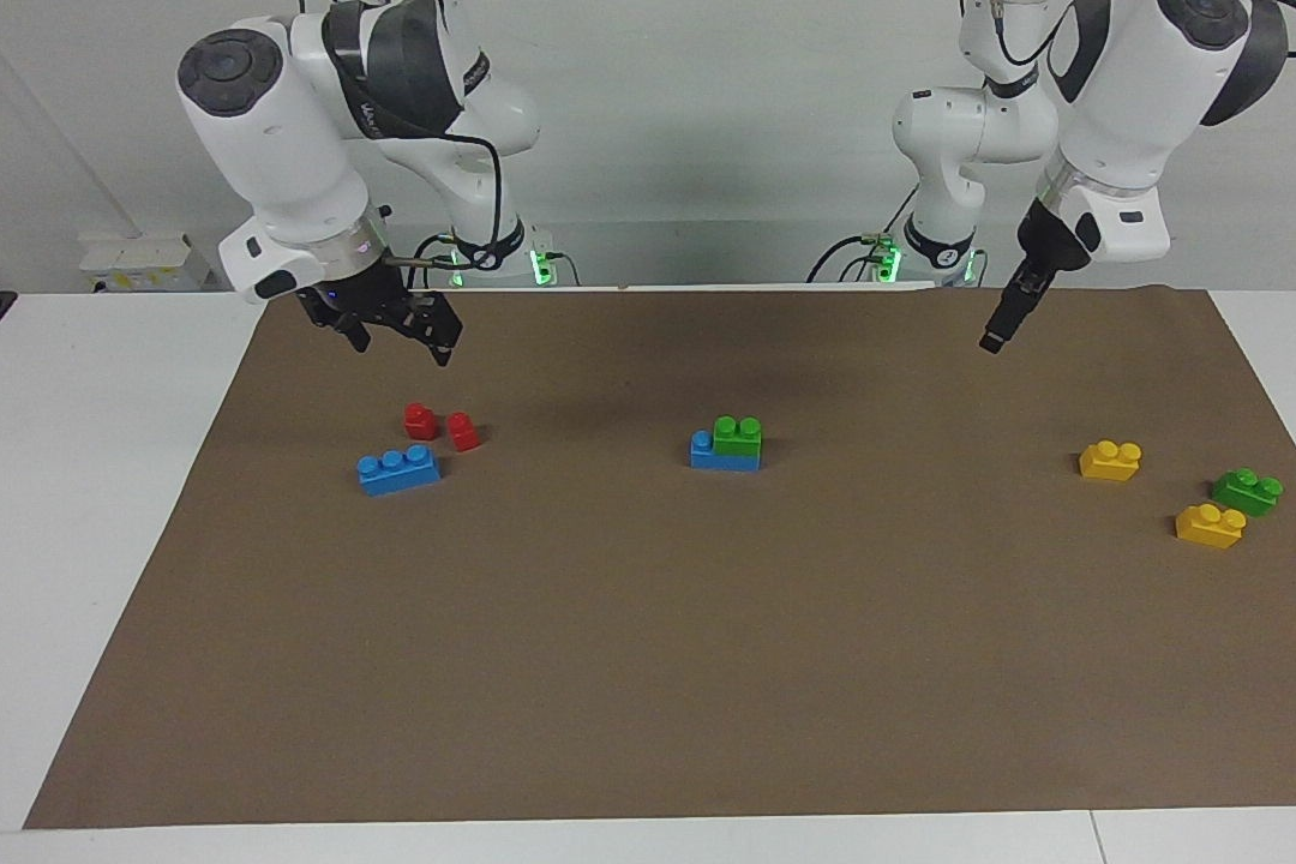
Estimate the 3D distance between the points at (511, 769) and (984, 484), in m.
0.702
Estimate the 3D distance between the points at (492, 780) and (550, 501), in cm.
35.0
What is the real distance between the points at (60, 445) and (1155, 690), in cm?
147.8
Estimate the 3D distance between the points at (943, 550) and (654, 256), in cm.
129.8
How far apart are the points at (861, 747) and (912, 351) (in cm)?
61.2
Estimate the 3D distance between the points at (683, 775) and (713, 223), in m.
1.452
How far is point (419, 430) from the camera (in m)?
1.043
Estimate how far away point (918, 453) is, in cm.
106.2
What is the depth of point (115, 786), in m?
0.787
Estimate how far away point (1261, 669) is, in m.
0.886
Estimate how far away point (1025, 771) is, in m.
0.811
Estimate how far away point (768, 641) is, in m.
0.896
